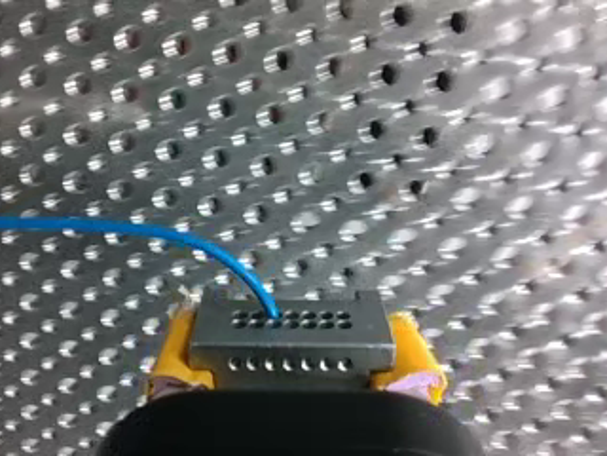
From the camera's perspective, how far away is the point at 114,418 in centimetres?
26.0

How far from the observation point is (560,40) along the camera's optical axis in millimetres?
197

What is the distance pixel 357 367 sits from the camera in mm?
108

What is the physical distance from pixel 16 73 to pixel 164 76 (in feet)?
0.20

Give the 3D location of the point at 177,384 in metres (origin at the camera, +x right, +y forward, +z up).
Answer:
(-0.024, 0.106, -0.029)

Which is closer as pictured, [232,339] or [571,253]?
[232,339]

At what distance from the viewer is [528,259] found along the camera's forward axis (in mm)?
217

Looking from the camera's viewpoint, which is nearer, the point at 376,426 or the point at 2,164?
the point at 376,426

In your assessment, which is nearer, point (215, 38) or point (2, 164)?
point (215, 38)

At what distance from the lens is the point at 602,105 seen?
0.20m

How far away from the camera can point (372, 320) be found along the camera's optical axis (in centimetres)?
11.2

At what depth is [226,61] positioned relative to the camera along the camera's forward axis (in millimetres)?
214

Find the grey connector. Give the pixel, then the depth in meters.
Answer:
(289, 333), 0.108 meters

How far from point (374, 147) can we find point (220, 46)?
0.07 metres

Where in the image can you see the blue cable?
(73, 227)

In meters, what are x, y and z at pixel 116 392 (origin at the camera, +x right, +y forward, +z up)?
(-0.085, 0.257, -0.075)

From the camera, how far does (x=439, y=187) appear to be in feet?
0.70

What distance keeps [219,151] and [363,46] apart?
6.7cm

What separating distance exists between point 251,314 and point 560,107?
0.479 feet
